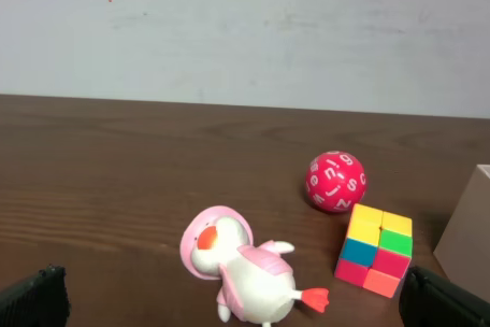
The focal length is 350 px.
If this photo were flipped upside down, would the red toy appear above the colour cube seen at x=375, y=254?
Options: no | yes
no
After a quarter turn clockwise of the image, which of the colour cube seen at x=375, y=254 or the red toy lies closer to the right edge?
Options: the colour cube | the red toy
the red toy
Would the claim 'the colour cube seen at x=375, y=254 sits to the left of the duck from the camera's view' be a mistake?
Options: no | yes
yes
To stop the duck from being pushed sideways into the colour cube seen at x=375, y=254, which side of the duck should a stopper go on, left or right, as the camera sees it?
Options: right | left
right
